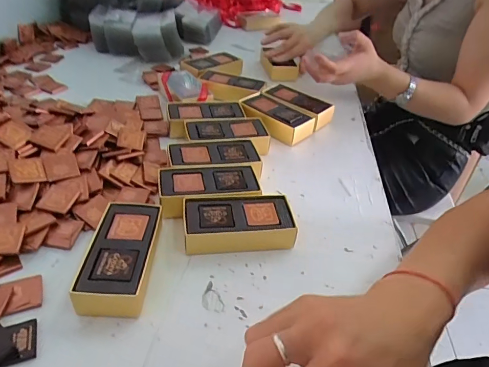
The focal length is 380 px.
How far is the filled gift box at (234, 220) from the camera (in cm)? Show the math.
Edge pixels: (183, 227), (296, 222)
Physical size: about 11.9 cm
Size in the image = sqrt((296 - 183)^2 + (227 - 222)^2) = 113 px
Depth = focal length * physical size / size in the image = 380 * 11.9 / 113 = 40.0 cm
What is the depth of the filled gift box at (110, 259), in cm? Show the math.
Edge pixels: (128, 202), (102, 316)
Physical size: about 11.1 cm
Size in the image = sqrt((128 - 102)^2 + (316 - 202)^2) = 117 px
Depth = focal length * physical size / size in the image = 380 * 11.1 / 117 = 36.1 cm
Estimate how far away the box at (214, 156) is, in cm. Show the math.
Edge pixels: (167, 147), (261, 160)
Physical size: about 12.1 cm
Size in the image = sqrt((261 - 167)^2 + (160 - 147)^2) = 95 px
Depth = focal length * physical size / size in the image = 380 * 12.1 / 95 = 48.4 cm
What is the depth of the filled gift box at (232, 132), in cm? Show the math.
Edge pixels: (185, 121), (270, 140)
Physical size: about 12.3 cm
Size in the image = sqrt((270 - 185)^2 + (140 - 121)^2) = 87 px
Depth = focal length * physical size / size in the image = 380 * 12.3 / 87 = 53.7 cm
